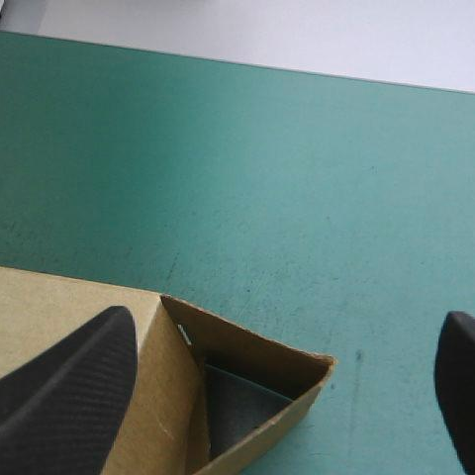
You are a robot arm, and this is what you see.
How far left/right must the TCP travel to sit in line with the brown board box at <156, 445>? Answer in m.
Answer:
Looks like 0.080 m left.
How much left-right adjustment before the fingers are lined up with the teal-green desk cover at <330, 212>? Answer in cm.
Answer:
Around 5.0 cm right.
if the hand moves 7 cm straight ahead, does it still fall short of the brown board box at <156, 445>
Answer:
Yes.
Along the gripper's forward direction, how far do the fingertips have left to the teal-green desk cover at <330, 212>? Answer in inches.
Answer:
Around 15.7 in forward.
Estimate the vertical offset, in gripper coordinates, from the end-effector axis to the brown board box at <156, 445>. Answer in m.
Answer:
Move the gripper 0.171 m down.
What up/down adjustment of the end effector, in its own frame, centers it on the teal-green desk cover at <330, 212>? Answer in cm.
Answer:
Move the gripper 11.4 cm down.
